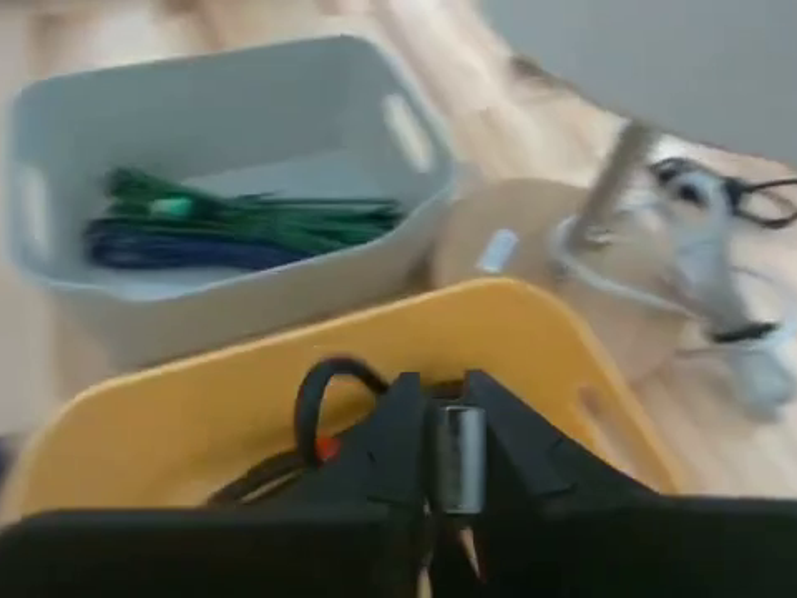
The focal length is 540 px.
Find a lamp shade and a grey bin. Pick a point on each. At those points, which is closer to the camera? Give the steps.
Lamp shade: at (782, 80), depth ≈ 12.0 cm
Grey bin: at (296, 117), depth ≈ 34.8 cm
Depths: 12.0 < 34.8
Closer: lamp shade
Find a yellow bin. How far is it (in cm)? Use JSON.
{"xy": [166, 431], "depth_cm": 20.8}
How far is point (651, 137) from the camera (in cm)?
21.5
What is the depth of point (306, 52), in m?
0.32
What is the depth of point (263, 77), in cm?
32.3
